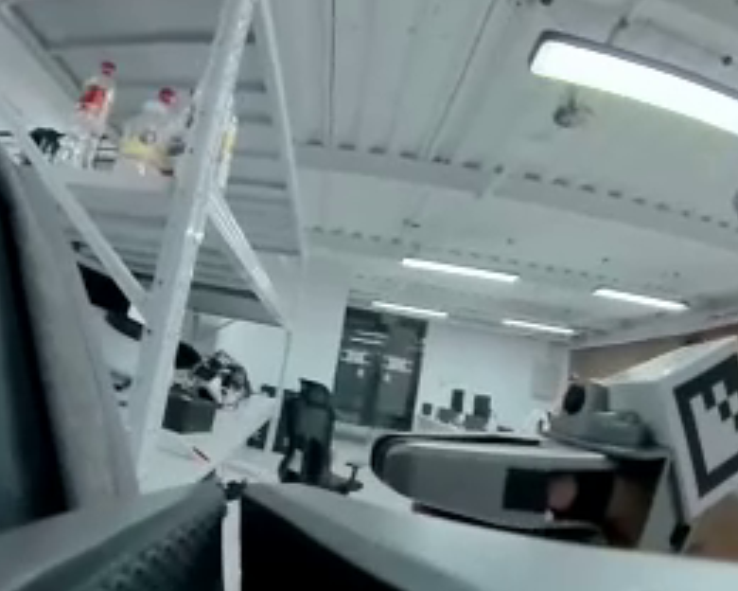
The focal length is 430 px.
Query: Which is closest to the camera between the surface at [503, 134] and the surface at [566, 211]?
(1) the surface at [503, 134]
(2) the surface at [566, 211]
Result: 1
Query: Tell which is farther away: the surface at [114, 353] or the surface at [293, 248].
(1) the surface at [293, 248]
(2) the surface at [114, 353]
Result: 1
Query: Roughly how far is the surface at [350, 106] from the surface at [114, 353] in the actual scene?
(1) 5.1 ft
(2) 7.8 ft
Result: 2
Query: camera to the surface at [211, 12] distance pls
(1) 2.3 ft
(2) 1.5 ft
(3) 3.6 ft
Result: 1
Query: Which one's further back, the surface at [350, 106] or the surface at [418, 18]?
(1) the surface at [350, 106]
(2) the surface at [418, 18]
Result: 1
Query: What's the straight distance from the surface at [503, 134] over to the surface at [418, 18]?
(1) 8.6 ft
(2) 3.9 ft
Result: 2
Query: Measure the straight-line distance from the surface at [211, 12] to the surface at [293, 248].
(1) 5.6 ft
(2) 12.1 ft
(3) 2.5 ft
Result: 1
